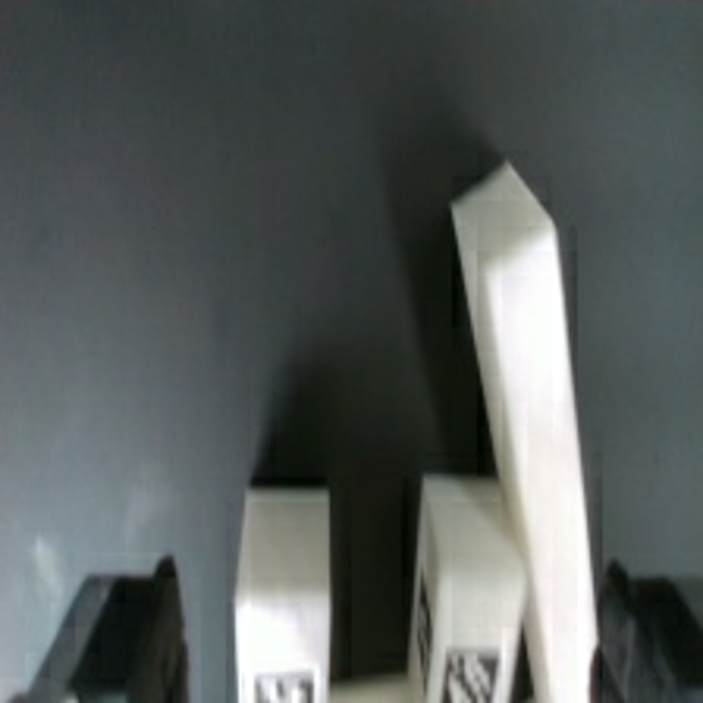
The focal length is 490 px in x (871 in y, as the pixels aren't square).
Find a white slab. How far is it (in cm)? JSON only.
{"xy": [280, 601], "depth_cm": 15.7}
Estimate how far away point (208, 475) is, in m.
0.18
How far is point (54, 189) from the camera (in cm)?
14.7
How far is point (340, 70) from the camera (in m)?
0.15
